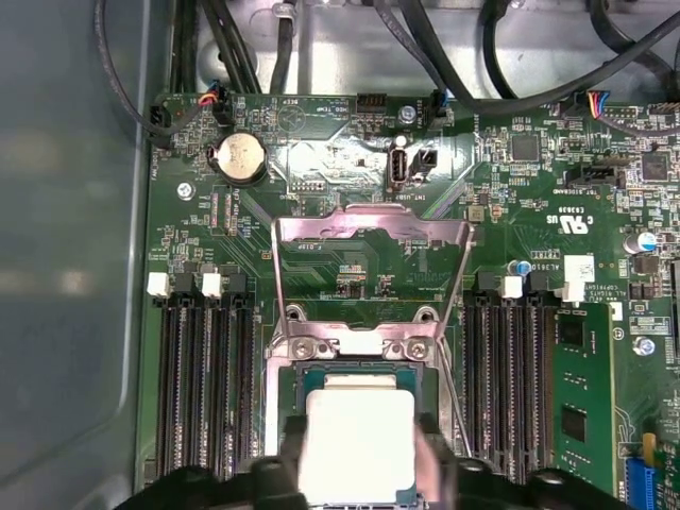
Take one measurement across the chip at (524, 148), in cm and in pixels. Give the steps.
Actual size ≈ 1.2 cm
Edges: (511, 148), (538, 148)
Size in pixels = 538 - 511 = 27 px
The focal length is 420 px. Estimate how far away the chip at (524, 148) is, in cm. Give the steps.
Distance from the camera = focal length * actual size / size in pixels = 420 * 1.2 / 27 = 18.7 cm
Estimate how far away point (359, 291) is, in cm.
17.7
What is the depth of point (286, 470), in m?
0.106
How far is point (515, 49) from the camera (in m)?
0.201
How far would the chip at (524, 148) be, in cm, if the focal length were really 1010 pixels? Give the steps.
Distance from the camera = focal length * actual size / size in pixels = 1010 * 1.2 / 27 = 44.9 cm
